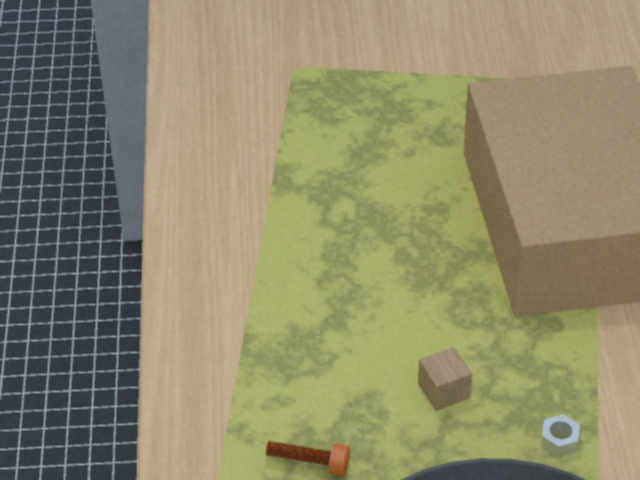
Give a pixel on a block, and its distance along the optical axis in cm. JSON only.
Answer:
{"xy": [444, 378], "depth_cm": 123.2}

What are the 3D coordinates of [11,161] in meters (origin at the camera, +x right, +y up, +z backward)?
(-0.497, 0.126, -2.710)

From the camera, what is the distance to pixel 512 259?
50.92 inches

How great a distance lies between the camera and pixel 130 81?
235.1cm

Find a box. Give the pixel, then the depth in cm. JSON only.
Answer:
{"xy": [559, 185], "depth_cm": 130.0}

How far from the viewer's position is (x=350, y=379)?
127.0 cm

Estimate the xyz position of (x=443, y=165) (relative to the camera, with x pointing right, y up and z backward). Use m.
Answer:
(0.105, 0.064, -1.435)

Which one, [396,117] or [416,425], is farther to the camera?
[396,117]

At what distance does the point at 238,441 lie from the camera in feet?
4.037

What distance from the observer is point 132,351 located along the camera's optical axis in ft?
7.948

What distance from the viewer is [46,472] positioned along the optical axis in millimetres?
2273

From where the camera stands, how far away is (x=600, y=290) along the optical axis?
4.278 ft

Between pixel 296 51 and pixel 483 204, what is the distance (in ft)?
0.882

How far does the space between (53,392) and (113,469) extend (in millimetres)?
166

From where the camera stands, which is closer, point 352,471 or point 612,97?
point 352,471

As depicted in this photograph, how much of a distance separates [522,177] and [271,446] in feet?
0.959

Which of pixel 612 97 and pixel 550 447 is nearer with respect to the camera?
pixel 550 447

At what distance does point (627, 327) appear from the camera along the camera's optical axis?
130.4 centimetres

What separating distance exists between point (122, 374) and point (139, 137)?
341mm
